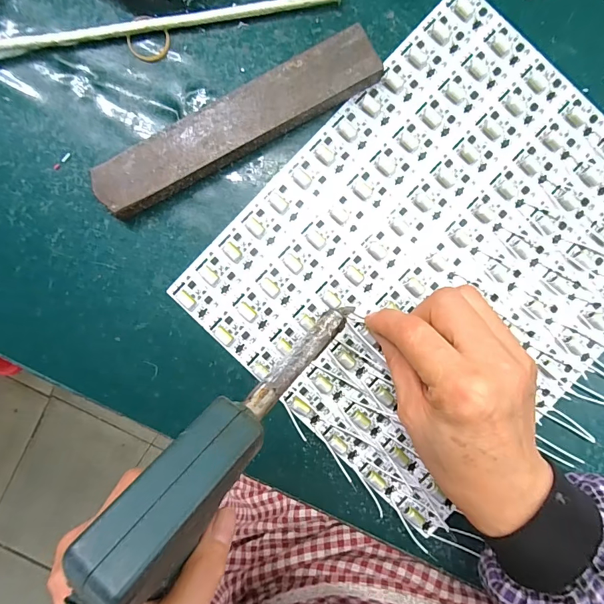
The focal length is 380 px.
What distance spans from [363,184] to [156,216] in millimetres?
142

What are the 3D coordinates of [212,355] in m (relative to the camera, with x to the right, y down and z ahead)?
(-0.061, 0.036, 0.261)

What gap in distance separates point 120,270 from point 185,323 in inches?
2.24

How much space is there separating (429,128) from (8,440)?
1.237 meters

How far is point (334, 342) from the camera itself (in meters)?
0.261

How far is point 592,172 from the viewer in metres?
0.260

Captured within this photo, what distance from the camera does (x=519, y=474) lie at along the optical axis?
0.192 m

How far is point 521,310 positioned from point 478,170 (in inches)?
3.90

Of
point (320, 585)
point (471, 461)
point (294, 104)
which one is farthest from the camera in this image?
point (320, 585)

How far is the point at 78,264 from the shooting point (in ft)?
0.856

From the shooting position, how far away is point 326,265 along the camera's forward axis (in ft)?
0.853

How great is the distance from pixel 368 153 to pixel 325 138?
0.031 meters

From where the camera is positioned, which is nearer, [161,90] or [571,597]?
[571,597]

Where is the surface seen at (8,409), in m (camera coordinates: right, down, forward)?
(-0.743, 0.272, 0.975)

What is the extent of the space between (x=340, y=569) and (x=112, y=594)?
0.237 meters

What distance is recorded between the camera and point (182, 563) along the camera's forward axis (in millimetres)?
189

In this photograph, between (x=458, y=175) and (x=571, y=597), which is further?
(x=458, y=175)

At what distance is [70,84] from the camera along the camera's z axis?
257 millimetres

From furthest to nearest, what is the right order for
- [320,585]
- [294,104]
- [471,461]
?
[320,585] > [294,104] > [471,461]

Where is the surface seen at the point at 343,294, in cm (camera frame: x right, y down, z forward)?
(2.8, -0.5, 25.9)

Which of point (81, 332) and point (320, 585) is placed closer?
point (81, 332)

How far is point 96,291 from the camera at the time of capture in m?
0.260

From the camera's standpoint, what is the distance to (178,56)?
10.27 inches
